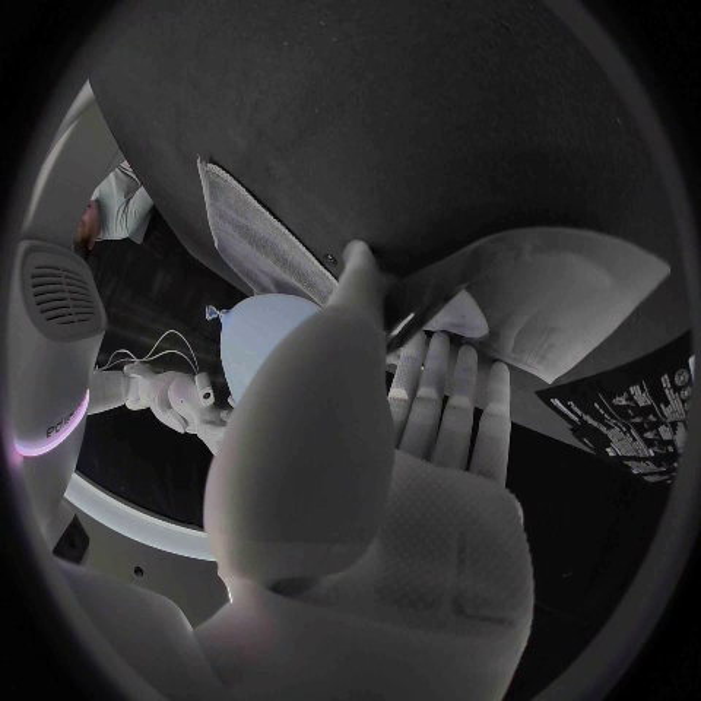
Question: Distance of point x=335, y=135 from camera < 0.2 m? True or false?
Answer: true

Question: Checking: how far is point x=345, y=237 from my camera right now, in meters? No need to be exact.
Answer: 0.12

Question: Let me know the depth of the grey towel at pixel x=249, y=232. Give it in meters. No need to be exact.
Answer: 0.17

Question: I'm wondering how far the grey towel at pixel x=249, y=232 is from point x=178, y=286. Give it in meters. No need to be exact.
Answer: 1.28

